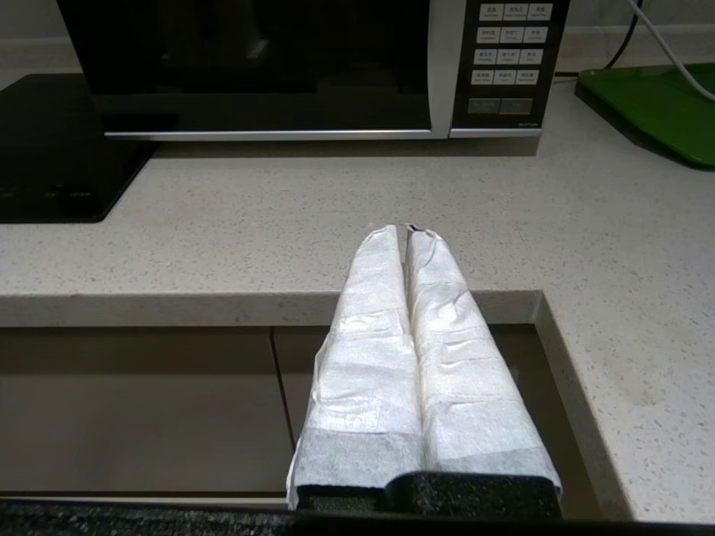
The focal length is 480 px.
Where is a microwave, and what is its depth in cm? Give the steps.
Location: (293, 68)
Opposite edges: (83, 70), (553, 70)
Size in the image = 553 − 83 = 470 px
True size ≈ 48.1 cm
Distance = focal length × true size / size in the image = 480 × 48.1 / 470 = 49.1 cm
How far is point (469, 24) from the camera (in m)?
0.45
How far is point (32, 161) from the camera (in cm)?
55.1
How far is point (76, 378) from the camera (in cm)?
49.3
